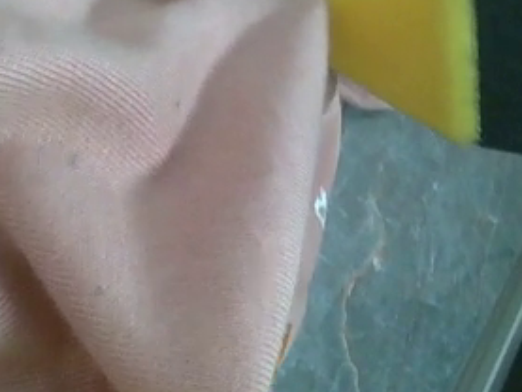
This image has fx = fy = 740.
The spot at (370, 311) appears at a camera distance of 33 centimeters.
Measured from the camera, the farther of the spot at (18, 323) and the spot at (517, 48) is the spot at (517, 48).
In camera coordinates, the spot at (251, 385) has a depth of 8 centimeters.
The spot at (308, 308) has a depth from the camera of 30 centimeters.
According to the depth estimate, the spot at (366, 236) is 34 centimeters from the camera.
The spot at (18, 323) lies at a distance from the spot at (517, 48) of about 9 centimeters.
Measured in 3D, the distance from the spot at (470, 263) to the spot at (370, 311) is 9 centimeters.
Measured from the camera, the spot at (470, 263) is 40 centimeters away.
